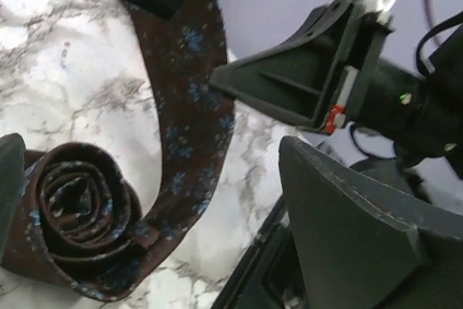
### How far must you still advance to be level with the looped fabric at pixel (x=82, y=236)?
approximately 0.8 inches

### In the left-right direction, how far is the looped fabric at pixel (x=82, y=236) from the fingers?
left: 1.9 inches

